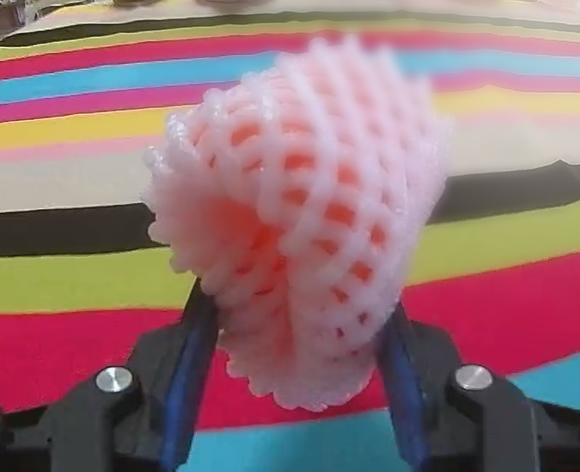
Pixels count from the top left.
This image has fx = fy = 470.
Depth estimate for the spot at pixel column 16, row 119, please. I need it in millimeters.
about 345 mm
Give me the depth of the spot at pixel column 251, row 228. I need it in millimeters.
about 90 mm
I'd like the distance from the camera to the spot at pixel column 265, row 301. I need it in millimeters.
about 97 mm
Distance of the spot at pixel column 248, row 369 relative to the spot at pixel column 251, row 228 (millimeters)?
about 42 mm
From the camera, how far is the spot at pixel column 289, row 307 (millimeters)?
about 95 mm
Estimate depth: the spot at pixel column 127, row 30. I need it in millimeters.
about 513 mm
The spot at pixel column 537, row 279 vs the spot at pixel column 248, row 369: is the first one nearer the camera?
nope
